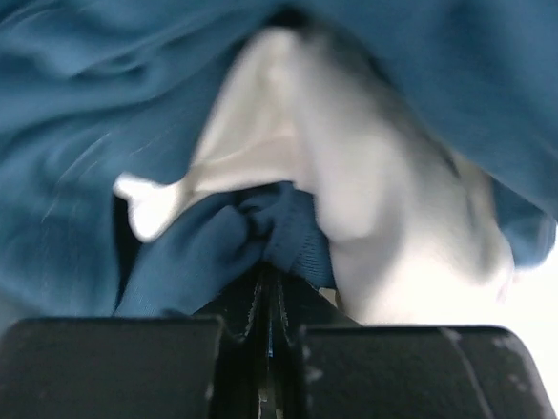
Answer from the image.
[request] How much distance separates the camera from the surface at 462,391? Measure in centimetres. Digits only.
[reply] 3.1
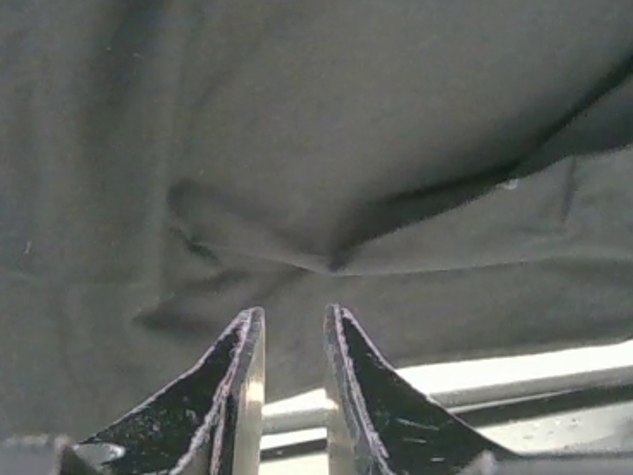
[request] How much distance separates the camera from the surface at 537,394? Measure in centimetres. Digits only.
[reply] 47.9
